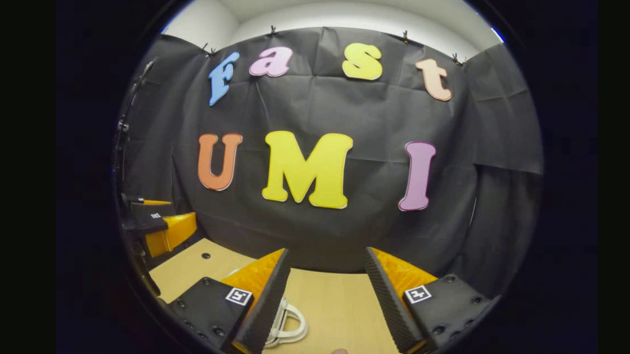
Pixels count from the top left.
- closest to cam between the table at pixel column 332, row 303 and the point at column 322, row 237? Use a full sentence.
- Between the table at pixel column 332, row 303 and the point at column 322, row 237, the one closer to the camera is the table at pixel column 332, row 303.
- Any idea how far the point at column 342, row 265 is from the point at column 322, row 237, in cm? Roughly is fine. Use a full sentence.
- The estimated distance from the point at column 322, row 237 to the point at column 342, row 265 is 20 cm.
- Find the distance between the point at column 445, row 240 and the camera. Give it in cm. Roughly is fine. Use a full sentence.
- The point at column 445, row 240 sits 65 cm from the camera.
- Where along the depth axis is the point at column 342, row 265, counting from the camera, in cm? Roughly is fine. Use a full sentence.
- From where the picture was taken, the point at column 342, row 265 is about 69 cm away.
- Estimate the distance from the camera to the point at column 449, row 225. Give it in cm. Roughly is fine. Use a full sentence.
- The range from the camera to the point at column 449, row 225 is 64 cm.
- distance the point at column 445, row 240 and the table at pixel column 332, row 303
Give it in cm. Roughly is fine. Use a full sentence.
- Measured point to point, the point at column 445, row 240 and the table at pixel column 332, row 303 are 62 cm apart.
